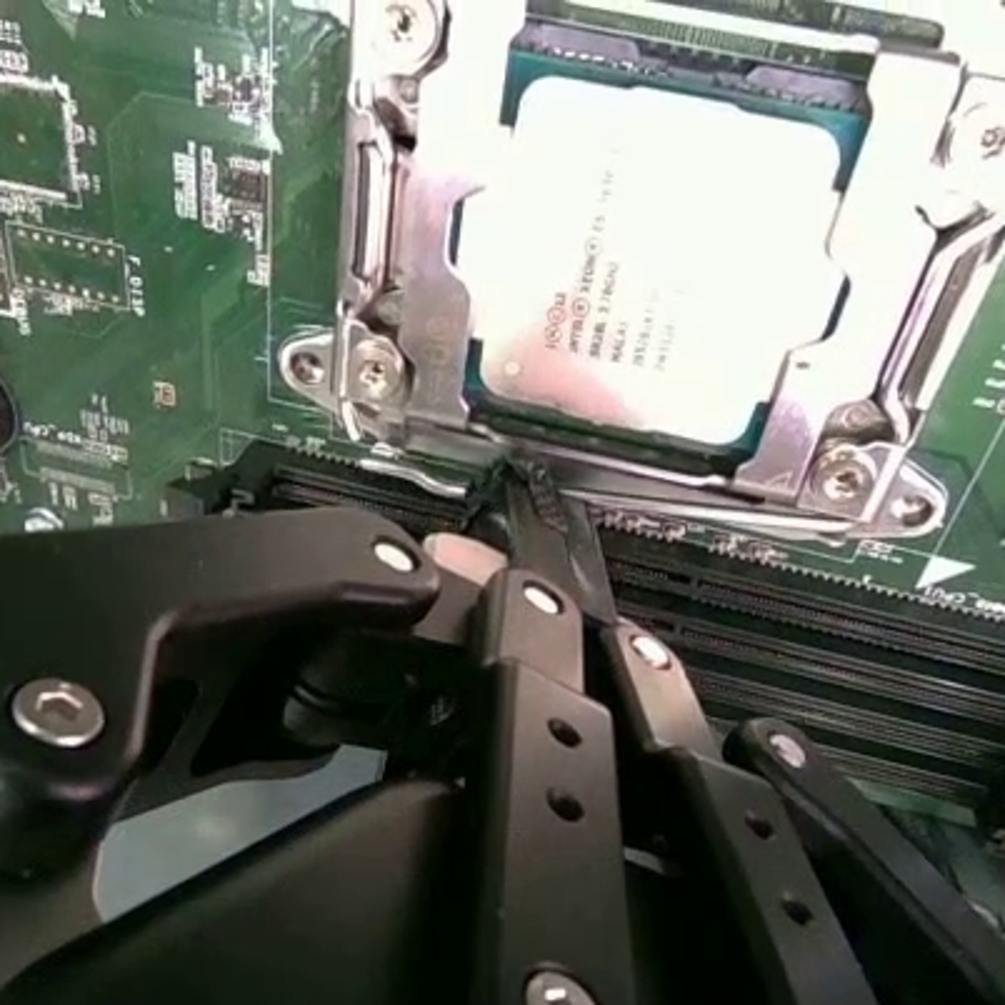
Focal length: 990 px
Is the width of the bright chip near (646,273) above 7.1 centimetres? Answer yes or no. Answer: No
